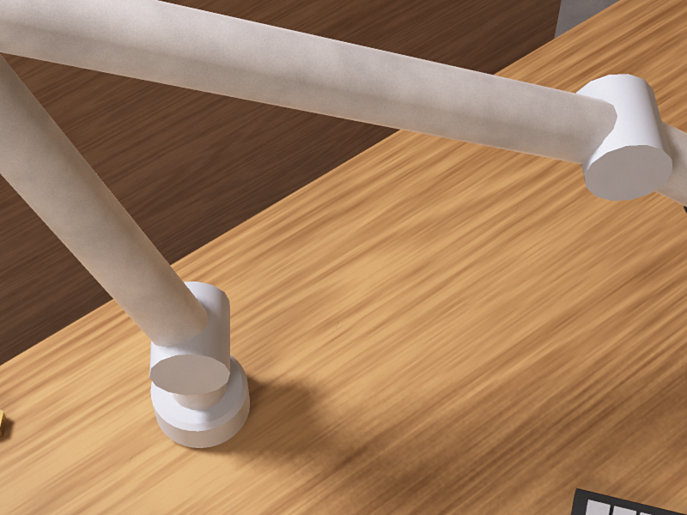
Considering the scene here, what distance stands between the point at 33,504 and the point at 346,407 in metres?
0.247

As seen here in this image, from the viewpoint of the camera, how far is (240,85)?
693mm

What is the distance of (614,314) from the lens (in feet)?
3.400

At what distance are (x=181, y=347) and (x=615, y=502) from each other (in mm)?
336

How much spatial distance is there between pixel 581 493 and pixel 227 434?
0.267 metres

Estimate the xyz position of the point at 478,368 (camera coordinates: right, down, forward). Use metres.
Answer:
(0.108, 0.089, 1.006)

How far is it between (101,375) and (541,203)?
404 mm

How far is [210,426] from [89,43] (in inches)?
14.67

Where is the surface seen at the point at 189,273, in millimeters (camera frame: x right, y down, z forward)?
(-129, 13, 1060)

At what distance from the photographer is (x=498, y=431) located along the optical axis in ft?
3.192

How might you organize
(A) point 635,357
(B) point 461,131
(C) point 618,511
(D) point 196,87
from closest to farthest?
(D) point 196,87 < (B) point 461,131 < (C) point 618,511 < (A) point 635,357

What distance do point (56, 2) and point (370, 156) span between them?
1.719ft

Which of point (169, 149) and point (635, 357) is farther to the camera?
point (169, 149)

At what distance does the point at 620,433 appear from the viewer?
3.189ft

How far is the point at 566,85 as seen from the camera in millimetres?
1187

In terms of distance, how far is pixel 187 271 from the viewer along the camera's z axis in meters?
1.061

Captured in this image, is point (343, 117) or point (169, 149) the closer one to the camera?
point (343, 117)

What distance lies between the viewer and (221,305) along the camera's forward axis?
0.901 meters

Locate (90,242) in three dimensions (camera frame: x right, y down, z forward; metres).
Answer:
(-0.154, -0.009, 0.770)

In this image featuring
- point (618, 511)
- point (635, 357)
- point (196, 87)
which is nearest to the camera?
point (196, 87)

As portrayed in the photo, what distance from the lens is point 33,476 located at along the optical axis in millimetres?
950

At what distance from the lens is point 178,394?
932 mm

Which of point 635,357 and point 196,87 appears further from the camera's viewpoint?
point 635,357
